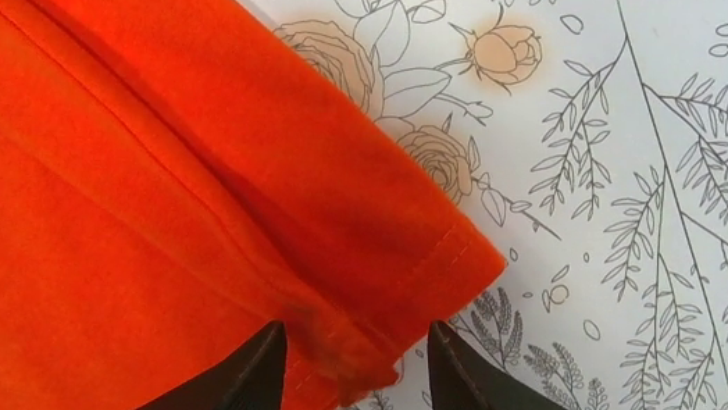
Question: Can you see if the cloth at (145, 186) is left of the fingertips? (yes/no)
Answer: yes

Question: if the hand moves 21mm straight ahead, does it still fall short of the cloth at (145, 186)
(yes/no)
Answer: yes

